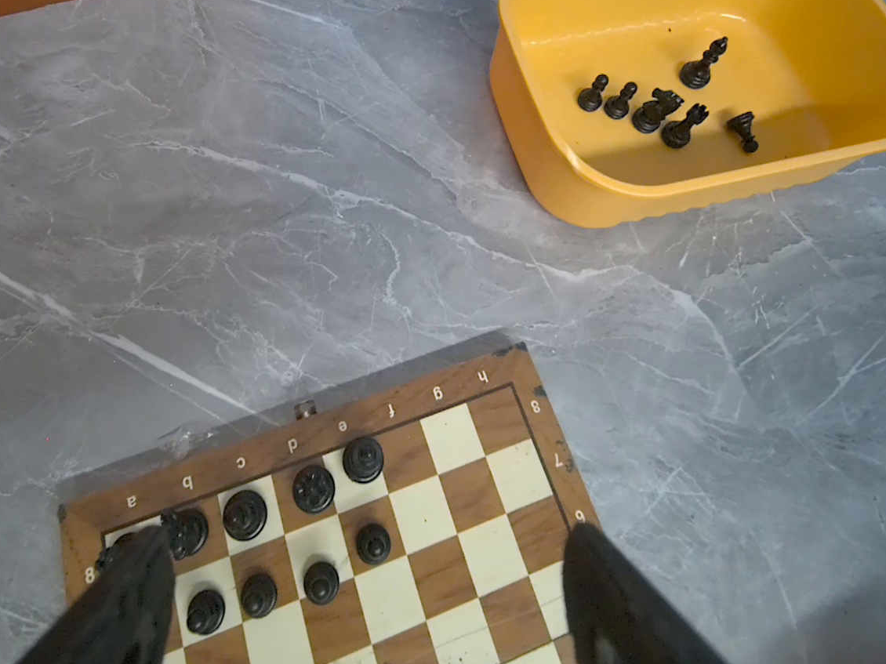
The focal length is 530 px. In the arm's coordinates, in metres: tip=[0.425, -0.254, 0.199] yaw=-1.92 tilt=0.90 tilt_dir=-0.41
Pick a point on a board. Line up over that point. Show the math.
Board: pixel (439, 644)
Going straight down, the gripper lands at: (339, 532)
Error right in the image: about 0.045 m
Error up in the image: about -0.042 m
Image right, in the arm's axes = (cos(yaw), sin(yaw)) = (cos(-1.92), sin(-1.92)) = (-0.342, -0.940)
Image up, in the arm's axes = (-sin(yaw), cos(yaw)) = (0.940, -0.342)
Move = error right * image right + error up * image up = 0.045 * (-0.342, -0.940) + (-0.042) * (0.940, -0.342) = (-0.055, -0.028) m
Goal = tip + move = (0.425, -0.254) + (-0.055, -0.028) = (0.370, -0.282) m
Distance to move = sqrt((-0.055)^2 + (-0.028)^2) = 0.062 m
Lined up already (within 0.02 m)? 0.062 >= 0.02, so no
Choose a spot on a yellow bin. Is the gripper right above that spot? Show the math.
Yellow bin: pixel (622, 7)
Going straight down, the gripper lands at: (339, 532)
Error right in the image: about 0.192 m
Error up in the image: about 0.308 m
Image right, in the arm's axes = (cos(yaw), sin(yaw)) = (cos(-1.92), sin(-1.92)) = (-0.342, -0.940)
Image up, in the arm's axes = (-sin(yaw), cos(yaw)) = (0.940, -0.342)
Move = error right * image right + error up * image up = 0.192 * (-0.342, -0.940) + 0.308 * (0.940, -0.342) = (0.224, -0.286) m
Goal = tip + move = (0.425, -0.254) + (0.224, -0.286) = (0.649, -0.540) m
Distance to move = sqrt(0.224^2 + (-0.286)^2) = 0.363 m
Lined up (within 0.02 m)? 0.363 >= 0.02, so no
